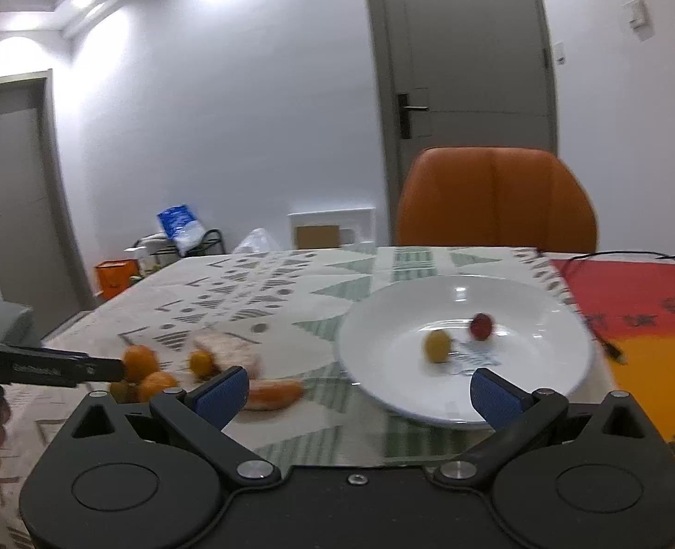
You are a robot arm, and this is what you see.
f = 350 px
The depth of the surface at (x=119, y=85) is 1.77 m.
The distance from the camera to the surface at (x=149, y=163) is 1.95 m.
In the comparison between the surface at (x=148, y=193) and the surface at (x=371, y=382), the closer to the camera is the surface at (x=371, y=382).
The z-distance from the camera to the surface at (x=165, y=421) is 0.07 m.
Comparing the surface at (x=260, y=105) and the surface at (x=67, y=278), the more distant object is the surface at (x=67, y=278).
